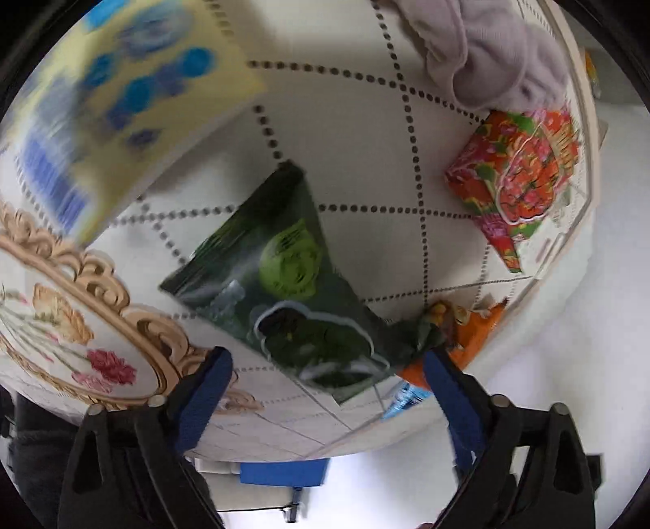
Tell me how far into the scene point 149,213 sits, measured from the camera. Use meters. About 0.080 m
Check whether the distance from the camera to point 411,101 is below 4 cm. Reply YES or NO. NO
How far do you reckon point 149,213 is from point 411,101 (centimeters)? About 11.9 cm
